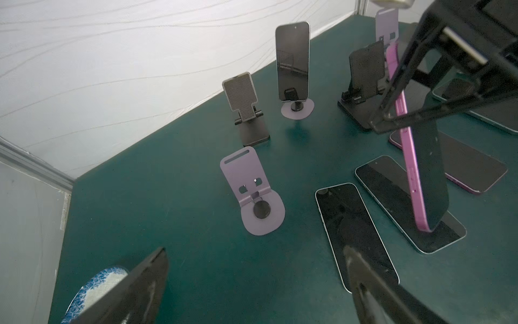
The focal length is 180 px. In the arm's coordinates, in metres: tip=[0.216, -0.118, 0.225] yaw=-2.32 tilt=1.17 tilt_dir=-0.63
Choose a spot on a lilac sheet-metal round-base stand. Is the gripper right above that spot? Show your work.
Lilac sheet-metal round-base stand: at (263, 211)
Where the gripper would land: (293, 293)
Offset right in the picture: about -0.039 m
Offset up in the picture: about 0.120 m
Picture right, in the arm's axes = (cos(yaw), sin(yaw)) = (cos(-2.32), sin(-2.32)) = (-0.681, -0.732)
Picture up, in the arm's axes = (-sin(yaw), cos(yaw)) = (0.732, -0.681)
Move = offset right * picture right + offset up * picture up = -0.039 * (-0.681, -0.732) + 0.120 * (0.732, -0.681) = (0.114, -0.053) m
Goal = tip + move = (0.216, -0.118) + (0.114, -0.053) = (0.330, -0.171) m
Distance to move = sqrt(0.114^2 + (-0.053)^2) = 0.126 m
Lined up (within 0.02 m)? 0.126 >= 0.02, so no
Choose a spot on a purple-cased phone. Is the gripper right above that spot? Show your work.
Purple-cased phone: at (405, 132)
Where the gripper would land: (293, 293)
Offset right in the picture: about 0.118 m
Offset up in the picture: about 0.084 m
Picture right, in the arm's axes = (cos(yaw), sin(yaw)) = (cos(-2.32), sin(-2.32)) = (-0.681, -0.732)
Picture up, in the arm's axes = (-sin(yaw), cos(yaw)) = (0.732, -0.681)
Move = offset right * picture right + offset up * picture up = 0.118 * (-0.681, -0.732) + 0.084 * (0.732, -0.681) = (-0.019, -0.144) m
Goal = tip + move = (0.216, -0.118) + (-0.019, -0.144) = (0.197, -0.262) m
Distance to move = sqrt((-0.019)^2 + (-0.144)^2) = 0.145 m
Lined up (within 0.02 m)? 0.145 >= 0.02, so no
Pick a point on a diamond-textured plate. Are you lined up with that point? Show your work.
Diamond-textured plate: at (238, 87)
Where the gripper would land: (293, 293)
Offset right in the picture: about -0.066 m
Offset up in the picture: about 0.355 m
Picture right, in the arm's axes = (cos(yaw), sin(yaw)) = (cos(-2.32), sin(-2.32)) = (-0.681, -0.732)
Picture up, in the arm's axes = (-sin(yaw), cos(yaw)) = (0.732, -0.681)
Move = offset right * picture right + offset up * picture up = -0.066 * (-0.681, -0.732) + 0.355 * (0.732, -0.681) = (0.305, -0.193) m
Goal = tip + move = (0.216, -0.118) + (0.305, -0.193) = (0.521, -0.311) m
Distance to move = sqrt(0.305^2 + (-0.193)^2) = 0.361 m
Lined up (within 0.02 m)? 0.361 >= 0.02, so no
